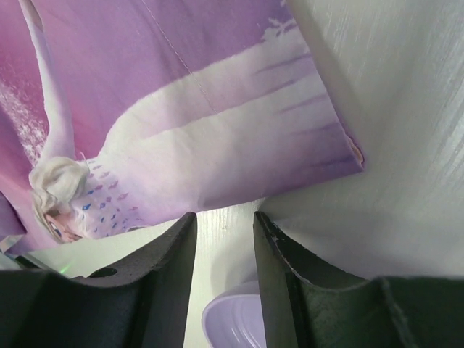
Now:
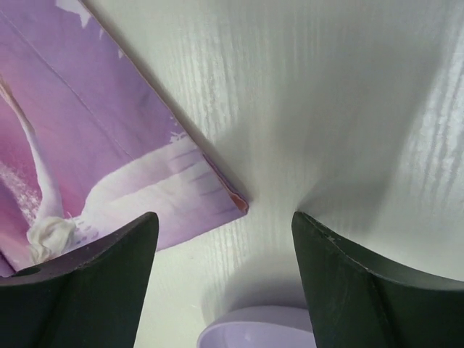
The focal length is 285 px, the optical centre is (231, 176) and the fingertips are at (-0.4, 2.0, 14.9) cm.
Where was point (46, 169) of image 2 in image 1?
[56, 88]
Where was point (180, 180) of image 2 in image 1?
[261, 109]
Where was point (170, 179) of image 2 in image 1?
[245, 107]
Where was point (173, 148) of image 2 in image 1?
[265, 51]
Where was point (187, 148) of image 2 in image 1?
[290, 53]
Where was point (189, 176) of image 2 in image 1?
[281, 102]
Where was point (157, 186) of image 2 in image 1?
[219, 118]
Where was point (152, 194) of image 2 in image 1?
[208, 130]
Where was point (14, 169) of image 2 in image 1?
[14, 88]
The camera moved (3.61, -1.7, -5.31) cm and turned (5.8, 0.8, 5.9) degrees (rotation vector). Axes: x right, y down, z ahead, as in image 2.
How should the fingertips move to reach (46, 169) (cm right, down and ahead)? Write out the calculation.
In image 1: (56, 88)
Lens distortion: small
With the camera's turn undone = (56, 88) rotated by (-5.8, -0.8, -5.9) degrees = (48, 136)
Shift in y = 136 - 169 = -33 px
Pixels from centre = 136 - 176 = -40 px
Depth = (focal length × move down - pixels from centre × move ahead) / shift = (285 × (-1.7) - (-40) × (-5.31)) / (-33) = (-484.5 - 212.4) / (-33) = -696.9 / (-33) = 21.1 cm
Right of the camera ≈ -13.9 cm
Down from the camera ≈ -0.5 cm
From the fingertips = (right, down, depth) - fingertips = (-13.9, -0.5, 21.1) - (-0.4, 2.0, 14.9) = (-13.5, -2.5, 6.2) cm
If I closed now, would that point be between the fingertips? no
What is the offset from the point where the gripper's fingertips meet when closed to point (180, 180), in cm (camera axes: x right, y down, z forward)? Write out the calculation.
In image 1: (261, 109)
Lens distortion: small
With the camera's turn undone = (261, 109) rotated by (-5.8, -0.8, -5.9) degrees = (251, 136)
Shift in x = 251 - 180 = 71 px
Pixels from centre = 251 - 231 = 20 px
Depth = (focal length × move right - pixels from centre × move ahead) / shift = (285 × 3.61 - 20 × (-5.31)) / 71 = (1028.85 - (-106.2)) / 71 = 1135.05 / 71 = 16.0 cm
Right of the camera = (x - centre x) × depth / focal length = (180 - 231) × 16.0 / 285 = -2.9 cm
Down from the camera = (y - centre y) × depth / focal length = (180 - 176) × 16.0 / 285 = 0.2 cm
From the fingertips = (right, down, depth) - fingertips = (-2.9, 0.2, 16.0) - (-0.4, 2.0, 14.9) = (-2.5, -1.8, 1.1) cm
If I closed now, would that point be between the fingertips? no
